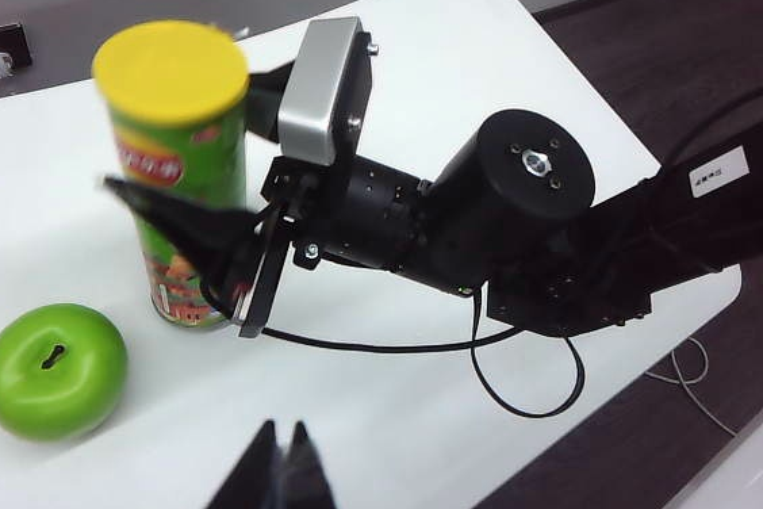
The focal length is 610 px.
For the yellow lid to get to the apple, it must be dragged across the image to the left.
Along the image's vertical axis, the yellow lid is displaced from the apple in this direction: up.
